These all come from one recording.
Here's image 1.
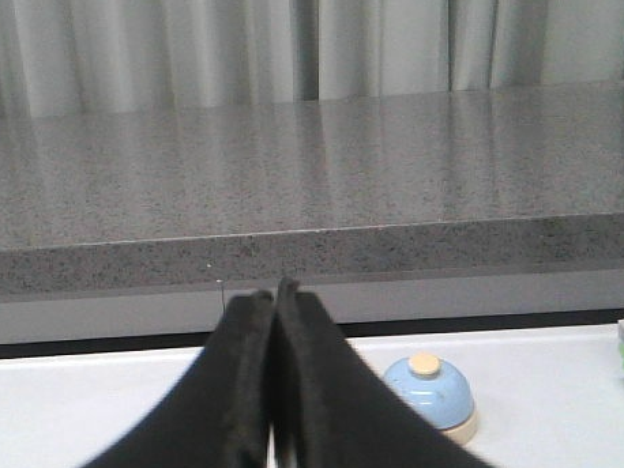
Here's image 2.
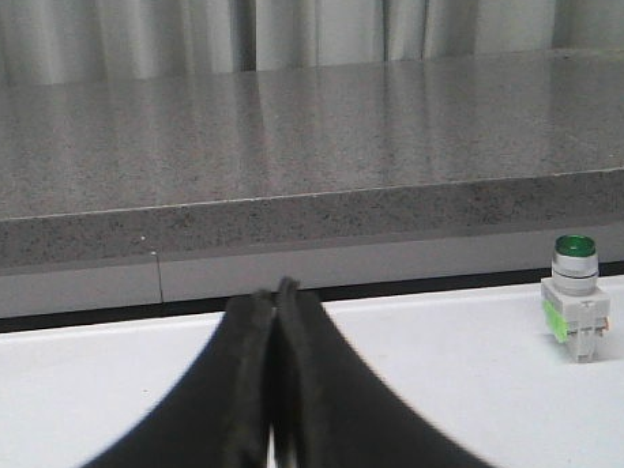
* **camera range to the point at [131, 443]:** 7.4 cm
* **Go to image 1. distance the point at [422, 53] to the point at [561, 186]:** 58.3 cm
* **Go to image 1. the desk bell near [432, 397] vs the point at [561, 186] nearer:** The desk bell near [432, 397]
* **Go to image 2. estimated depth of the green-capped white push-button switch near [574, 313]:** 45.2 cm
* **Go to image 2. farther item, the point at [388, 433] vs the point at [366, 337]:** The point at [366, 337]
